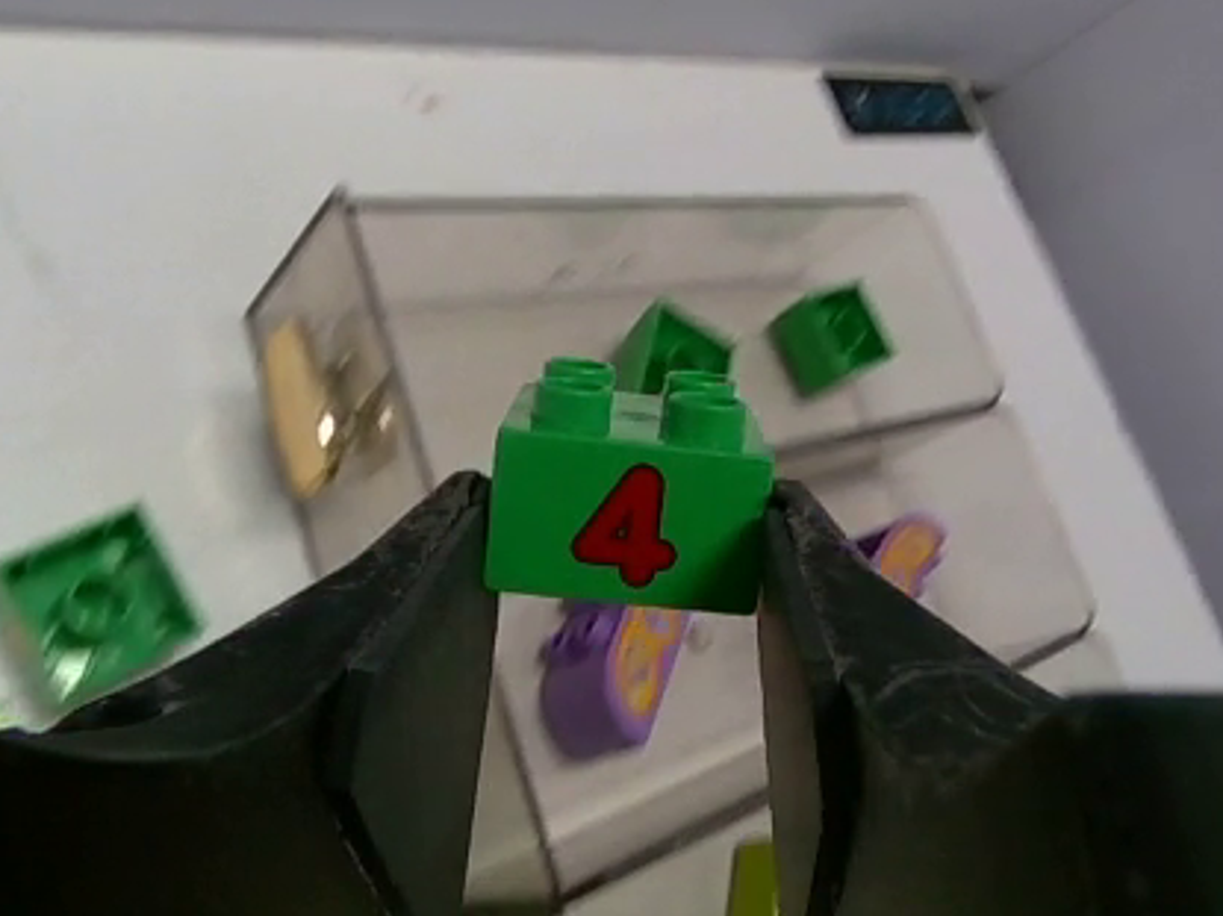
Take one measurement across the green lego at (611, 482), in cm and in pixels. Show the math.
True size ≈ 3.1 cm
Endpoints: (496, 471), (769, 499)
Size in pixels = √((769 − 496)² + (499 − 471)²) = 274 px
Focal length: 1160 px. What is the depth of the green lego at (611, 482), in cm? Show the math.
Distance = focal length × true size ÷ size in pixels = 1160 × 3.1 ÷ 274 = 13.1 cm
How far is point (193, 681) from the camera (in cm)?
8.2
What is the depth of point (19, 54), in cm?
29.5
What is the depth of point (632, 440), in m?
0.130
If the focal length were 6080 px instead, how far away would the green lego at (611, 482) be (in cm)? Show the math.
Distance = focal length × true size ÷ size in pixels = 6080 × 3.1 ÷ 274 = 68.8 cm
